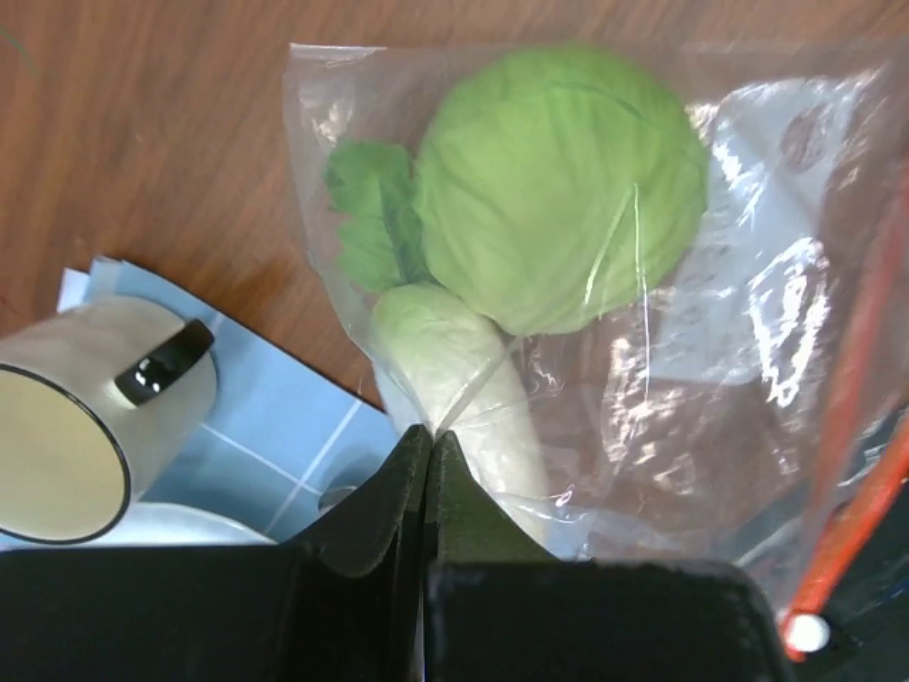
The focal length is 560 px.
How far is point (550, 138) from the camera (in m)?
0.180
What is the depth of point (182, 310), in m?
0.279
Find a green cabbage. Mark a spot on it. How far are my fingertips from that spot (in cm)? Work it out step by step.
Where the fingertips would meet: pixel (433, 437), depth ~ 14.8 cm
Green cabbage: pixel (560, 171), depth ~ 18.3 cm
Forward = object depth - fingertip depth = 18.3 - 14.8 = 3.5 cm
Right of the fingertips ~ 4.0 cm
Down from the fingertips ~ -8.2 cm
Straight-line distance = sqrt(forward**2 + right**2 + down**2) = sqrt(3.5**2 + 4.0**2 + (-8.2)**2) = 9.8 cm
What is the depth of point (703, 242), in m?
0.222
